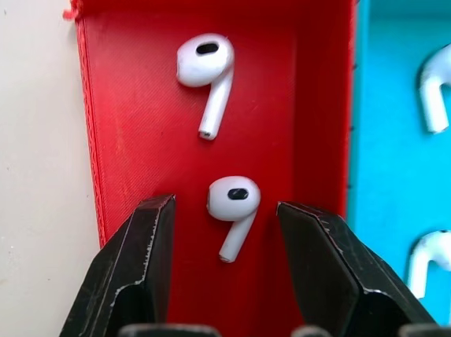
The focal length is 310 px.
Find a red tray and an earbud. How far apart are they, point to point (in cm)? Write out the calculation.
Red tray: at (282, 137), depth: about 10.9 cm
Earbud: at (234, 195), depth: about 9.8 cm
Difference across the image: about 2.7 cm
Depth difference = 10.9 - 9.8 = 1.1 cm
Distance = sqrt(difference across the image^2 + depth difference^2) = sqrt(2.7^2 + 1.1^2) = 2.9 cm
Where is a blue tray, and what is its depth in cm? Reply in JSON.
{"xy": [406, 172], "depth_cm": 12.0}
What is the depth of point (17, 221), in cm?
10.4
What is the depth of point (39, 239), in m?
0.105
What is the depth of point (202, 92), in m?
0.103
